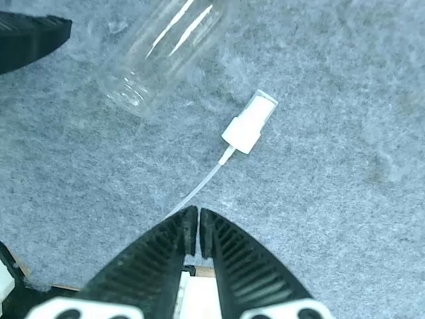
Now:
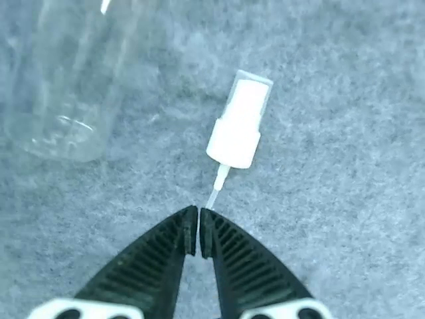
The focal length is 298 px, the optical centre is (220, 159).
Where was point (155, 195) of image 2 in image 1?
[170, 157]
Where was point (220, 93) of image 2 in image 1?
[240, 99]
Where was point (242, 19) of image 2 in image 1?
[267, 58]
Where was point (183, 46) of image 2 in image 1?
[227, 63]
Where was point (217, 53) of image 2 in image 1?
[246, 73]
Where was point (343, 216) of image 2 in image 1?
[297, 207]
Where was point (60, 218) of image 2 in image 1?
[91, 156]
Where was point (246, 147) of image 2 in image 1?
[248, 139]
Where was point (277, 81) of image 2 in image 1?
[279, 103]
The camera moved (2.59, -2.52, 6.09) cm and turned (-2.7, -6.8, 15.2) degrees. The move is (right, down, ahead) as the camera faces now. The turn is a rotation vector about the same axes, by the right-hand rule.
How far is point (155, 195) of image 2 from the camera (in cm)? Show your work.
Match in image 1: (170, 157)
Lens distortion: small
With the camera's turn undone = (170, 157) rotated by (2.7, 6.8, -15.2) degrees = (205, 152)
Shift in x = 205 - 155 = 50 px
Pixels from centre = 205 - 220 = -15 px
Depth = (focal length * move right - pixels from centre * move ahead) / shift = (298 * 2.59 - (-15) * 6.09) / 50 = (771.82 - (-91.35)) / 50 = 863.17 / 50 = 17.3 cm
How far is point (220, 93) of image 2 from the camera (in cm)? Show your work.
Match in image 1: (240, 99)
Lens distortion: small
With the camera's turn undone = (240, 99) rotated by (2.7, 6.8, -15.2) degrees = (257, 76)
Shift in x = 257 - 220 = 37 px
Pixels from centre = 257 - 220 = 37 px
Depth = (focal length * move right - pixels from centre * move ahead) / shift = (298 * 2.59 - 37 * 6.09) / 37 = (771.82 - 225.33) / 37 = 546.49 / 37 = 14.8 cm
